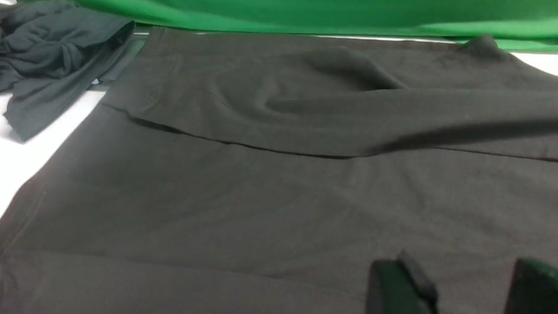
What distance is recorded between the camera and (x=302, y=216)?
0.450 meters

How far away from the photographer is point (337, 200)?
45.7cm

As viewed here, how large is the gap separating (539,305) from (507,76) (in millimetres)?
466

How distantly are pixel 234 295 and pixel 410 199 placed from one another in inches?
6.26

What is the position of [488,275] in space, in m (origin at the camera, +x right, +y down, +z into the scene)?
(0.144, 0.082, 0.396)

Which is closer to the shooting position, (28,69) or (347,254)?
(347,254)

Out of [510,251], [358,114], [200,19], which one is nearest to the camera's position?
[510,251]

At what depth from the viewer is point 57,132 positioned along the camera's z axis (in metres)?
0.568

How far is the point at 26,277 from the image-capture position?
1.436 ft

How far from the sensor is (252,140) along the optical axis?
516mm

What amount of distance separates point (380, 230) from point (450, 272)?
0.058 meters

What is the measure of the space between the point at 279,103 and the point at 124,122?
160 mm

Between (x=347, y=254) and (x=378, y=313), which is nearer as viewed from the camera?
(x=378, y=313)

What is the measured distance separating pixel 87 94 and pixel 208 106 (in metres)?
0.153

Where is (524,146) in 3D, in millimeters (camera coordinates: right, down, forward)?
(201, -8, 473)

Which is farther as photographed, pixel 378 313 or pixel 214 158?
pixel 214 158

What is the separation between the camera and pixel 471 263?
0.404 meters

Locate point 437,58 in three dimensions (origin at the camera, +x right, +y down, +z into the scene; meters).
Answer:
(0.160, -0.099, 0.572)

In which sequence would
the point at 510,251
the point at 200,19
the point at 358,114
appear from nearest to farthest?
the point at 510,251
the point at 358,114
the point at 200,19

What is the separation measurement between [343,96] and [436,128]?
0.314 ft

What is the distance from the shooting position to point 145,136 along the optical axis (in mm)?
540

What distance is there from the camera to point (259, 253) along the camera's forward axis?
428 millimetres

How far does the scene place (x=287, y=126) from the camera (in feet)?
1.727
